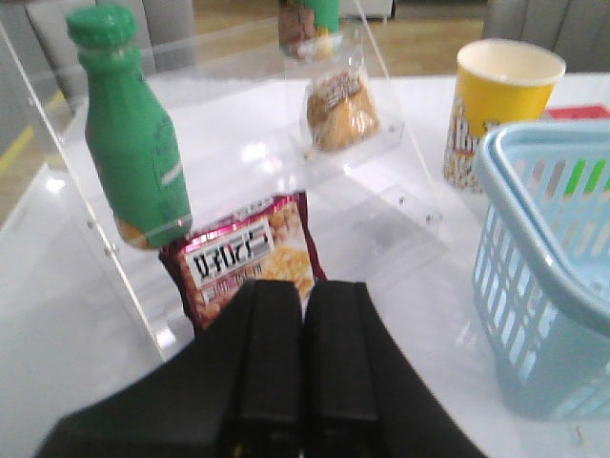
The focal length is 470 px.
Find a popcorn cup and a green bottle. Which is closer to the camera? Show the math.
Popcorn cup: at (492, 67), depth ≈ 57.9 cm
Green bottle: at (130, 135), depth ≈ 34.2 cm
Depths: 34.2 < 57.9
Closer to the camera: green bottle
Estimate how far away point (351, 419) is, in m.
0.071
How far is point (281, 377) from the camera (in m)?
0.080
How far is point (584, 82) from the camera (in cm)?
89.2
